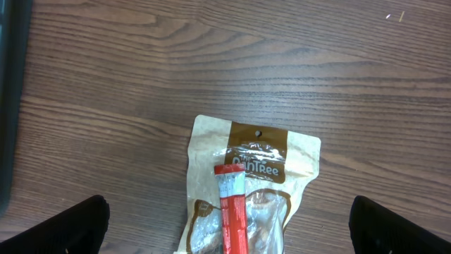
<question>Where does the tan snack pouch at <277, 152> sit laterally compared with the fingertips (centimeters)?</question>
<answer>Right: 6.0 centimeters</answer>
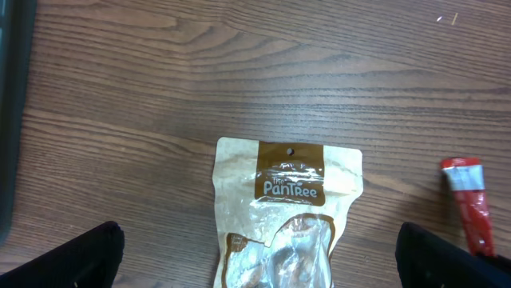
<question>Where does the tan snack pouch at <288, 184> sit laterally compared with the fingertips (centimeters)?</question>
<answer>Right: 3.2 centimeters</answer>
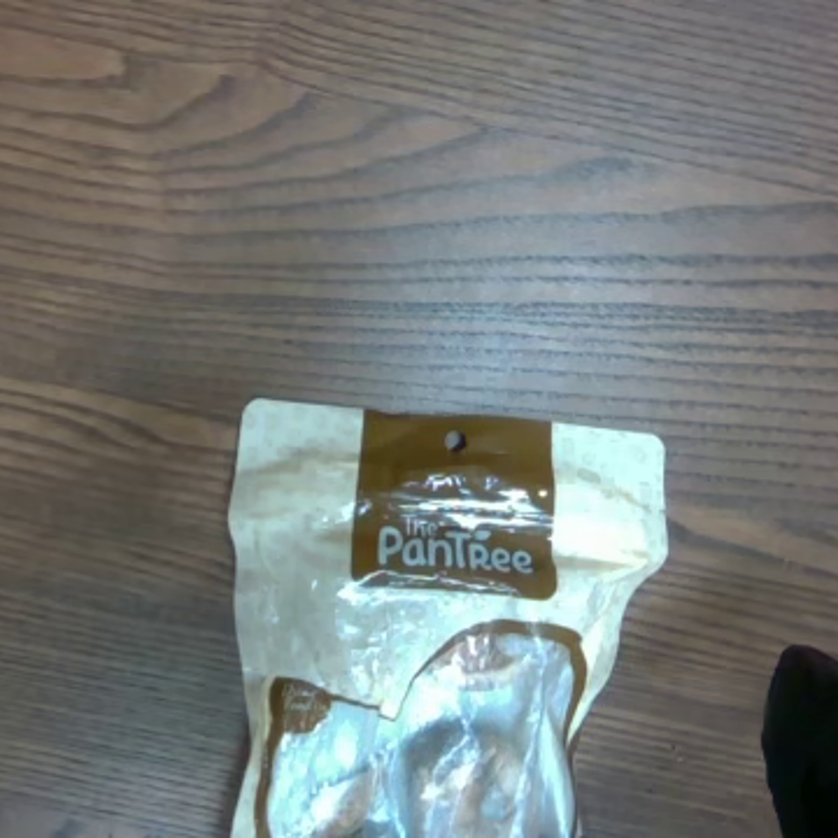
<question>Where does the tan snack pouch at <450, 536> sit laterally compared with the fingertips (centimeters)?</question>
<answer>Right: 3.2 centimeters</answer>
